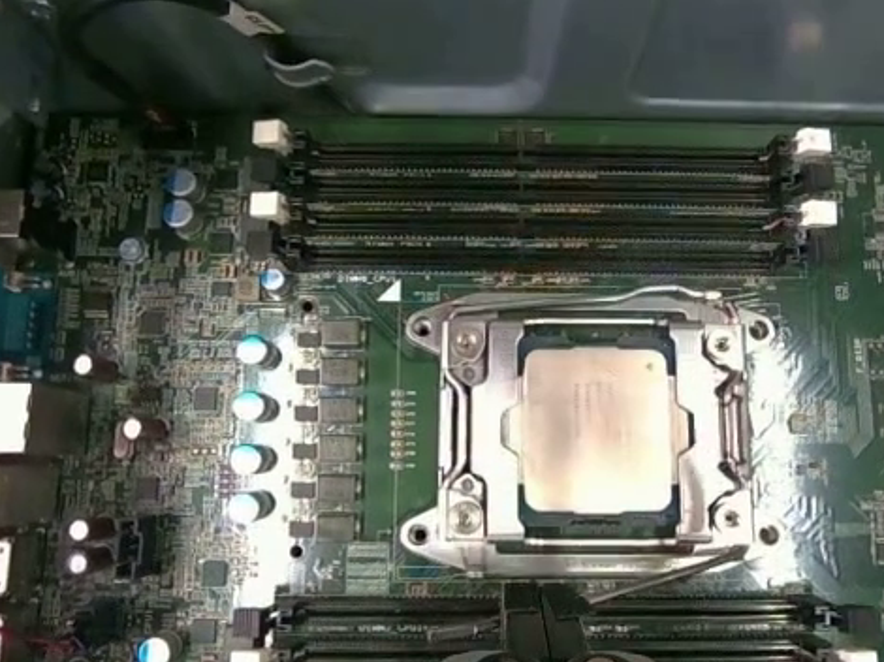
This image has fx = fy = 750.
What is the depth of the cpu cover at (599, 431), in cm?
20.2
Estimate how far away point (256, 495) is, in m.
0.195
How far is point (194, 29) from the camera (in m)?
0.177
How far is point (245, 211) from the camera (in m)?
0.212
